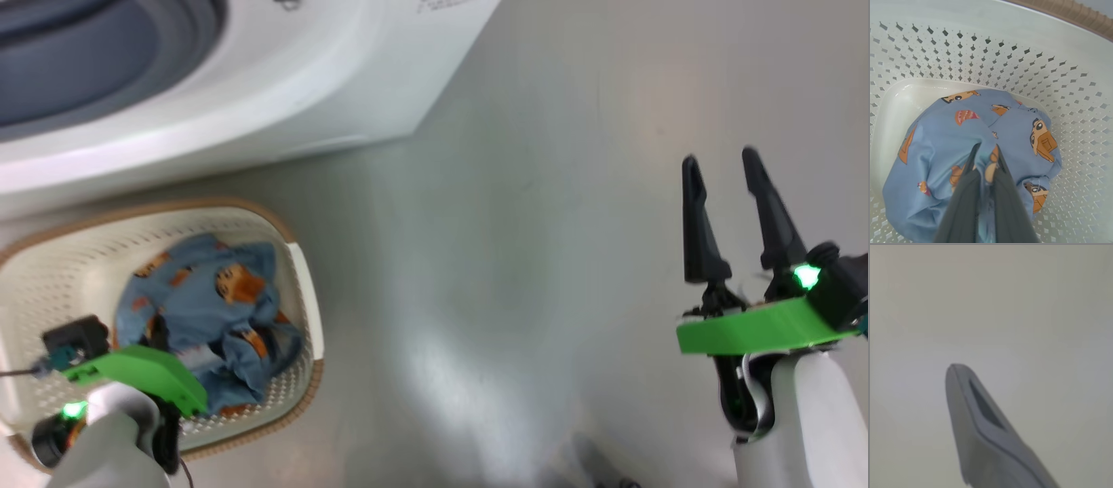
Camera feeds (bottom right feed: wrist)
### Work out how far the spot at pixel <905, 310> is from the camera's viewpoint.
24.5 inches.

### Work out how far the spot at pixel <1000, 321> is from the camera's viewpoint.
25.0 inches.

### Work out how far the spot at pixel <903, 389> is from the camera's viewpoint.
20.3 inches.

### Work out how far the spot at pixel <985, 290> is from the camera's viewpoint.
26.9 inches.

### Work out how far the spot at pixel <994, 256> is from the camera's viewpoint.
29.7 inches.

